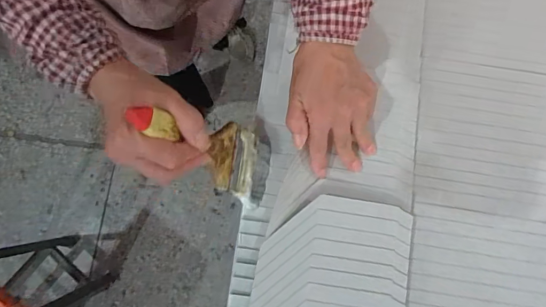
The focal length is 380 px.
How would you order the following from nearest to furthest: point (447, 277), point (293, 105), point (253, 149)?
1. point (293, 105)
2. point (253, 149)
3. point (447, 277)

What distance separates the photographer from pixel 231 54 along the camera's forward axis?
4.019 ft

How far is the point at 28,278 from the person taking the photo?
101.8 centimetres

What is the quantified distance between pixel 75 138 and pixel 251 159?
0.99 meters

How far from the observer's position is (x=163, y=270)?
1.15 m

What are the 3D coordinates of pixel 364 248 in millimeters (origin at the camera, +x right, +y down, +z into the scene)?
(99, 103, 431)

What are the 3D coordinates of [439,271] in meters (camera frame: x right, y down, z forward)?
(0.190, 0.135, 0.464)

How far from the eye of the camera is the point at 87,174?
1.17 metres

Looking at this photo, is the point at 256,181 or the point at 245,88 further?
the point at 245,88

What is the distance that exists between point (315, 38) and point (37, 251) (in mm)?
996

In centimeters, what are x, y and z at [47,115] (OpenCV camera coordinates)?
(-75.9, -12.7, 120.8)

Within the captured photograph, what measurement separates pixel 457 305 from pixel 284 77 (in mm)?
328

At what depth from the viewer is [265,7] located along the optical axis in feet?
4.19

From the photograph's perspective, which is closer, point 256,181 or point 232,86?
point 256,181

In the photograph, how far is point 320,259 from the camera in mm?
421

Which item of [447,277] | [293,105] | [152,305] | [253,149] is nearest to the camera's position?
[293,105]

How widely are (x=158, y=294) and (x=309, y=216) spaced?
890mm

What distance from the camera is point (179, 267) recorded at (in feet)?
3.79

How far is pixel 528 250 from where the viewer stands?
467 millimetres

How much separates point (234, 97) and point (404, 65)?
0.81 meters

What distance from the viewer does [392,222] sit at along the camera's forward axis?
0.44 metres

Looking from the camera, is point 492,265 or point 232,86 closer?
point 492,265
